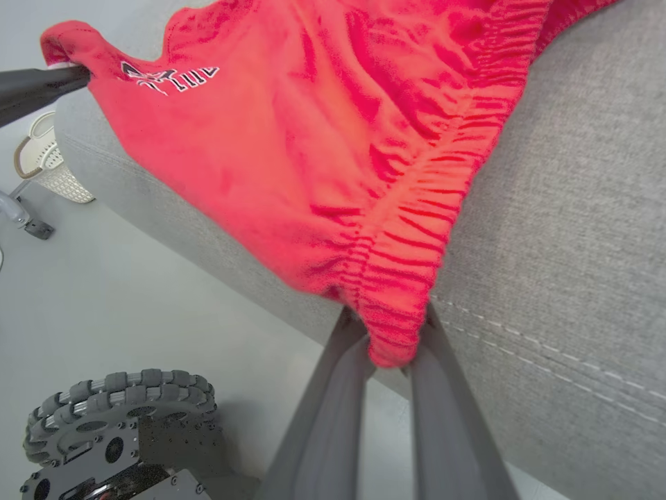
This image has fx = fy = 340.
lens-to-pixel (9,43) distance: 888 mm
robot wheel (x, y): (118,410)
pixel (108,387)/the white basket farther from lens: the white basket
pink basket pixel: not in the image
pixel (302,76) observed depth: 155 mm
